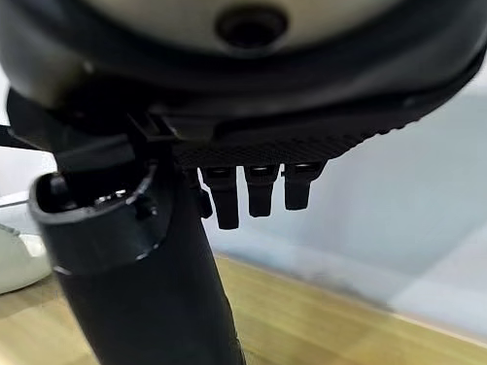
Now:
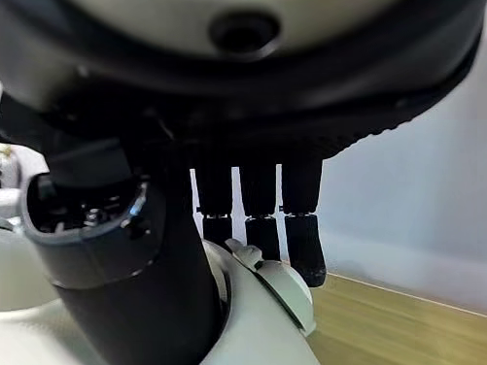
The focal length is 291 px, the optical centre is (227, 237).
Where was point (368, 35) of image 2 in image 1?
on the gripper
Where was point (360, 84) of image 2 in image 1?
on the gripper
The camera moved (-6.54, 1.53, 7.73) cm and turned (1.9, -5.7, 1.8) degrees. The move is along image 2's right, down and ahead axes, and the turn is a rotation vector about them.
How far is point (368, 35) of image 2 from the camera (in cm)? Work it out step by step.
Match in image 1: it moves with the camera, so can't triangulate
Estimated depth ≈ 4.3 cm
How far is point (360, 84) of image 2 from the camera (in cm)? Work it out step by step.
Match in image 1: it moves with the camera, so can't triangulate
Estimated depth ≈ 4.9 cm
